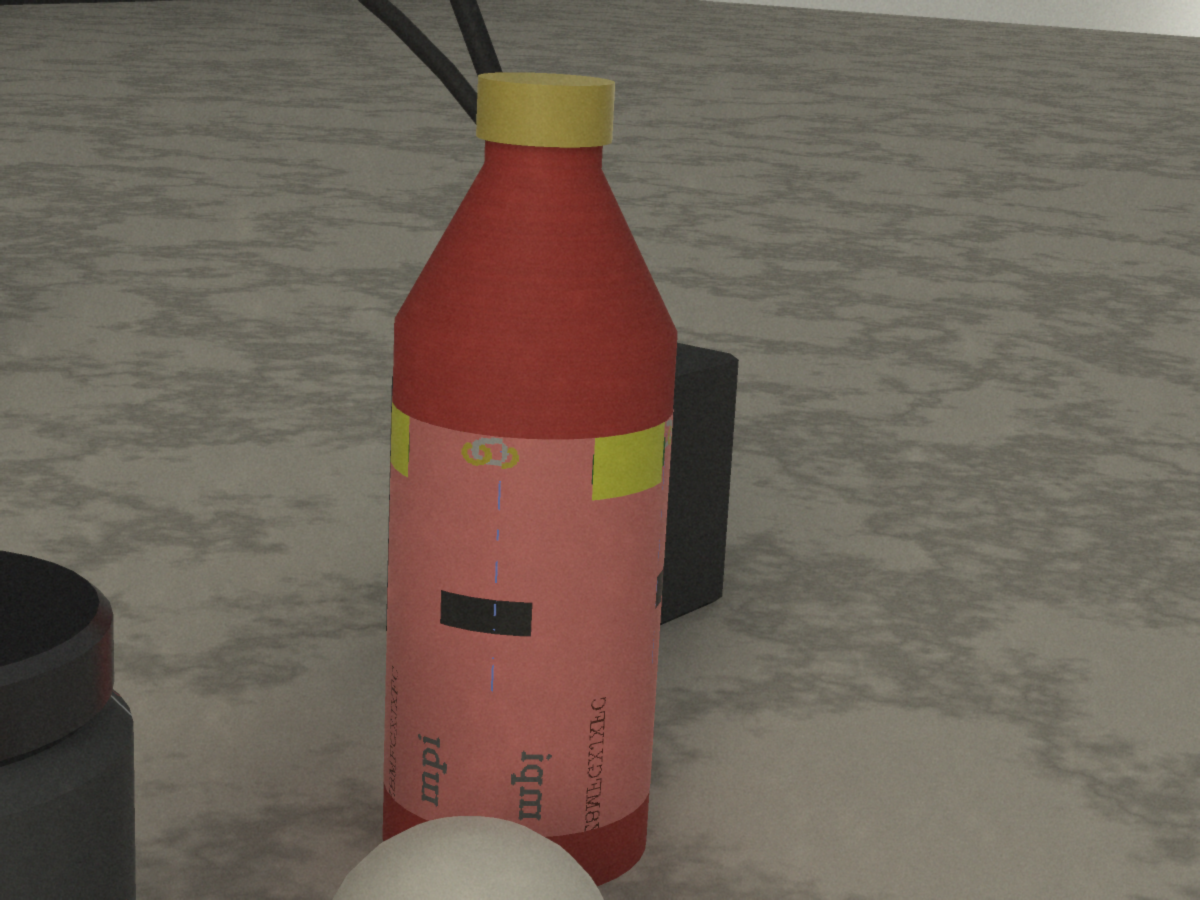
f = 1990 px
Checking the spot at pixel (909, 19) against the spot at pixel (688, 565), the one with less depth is the spot at pixel (688, 565).
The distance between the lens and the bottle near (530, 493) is forty-three centimetres.
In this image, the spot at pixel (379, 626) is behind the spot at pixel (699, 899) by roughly sixteen centimetres.
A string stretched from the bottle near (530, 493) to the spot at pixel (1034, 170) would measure one hundred fifty-one centimetres.
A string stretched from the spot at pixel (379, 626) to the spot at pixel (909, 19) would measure four hundred sixteen centimetres.
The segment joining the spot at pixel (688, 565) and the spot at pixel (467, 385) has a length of twenty-two centimetres.
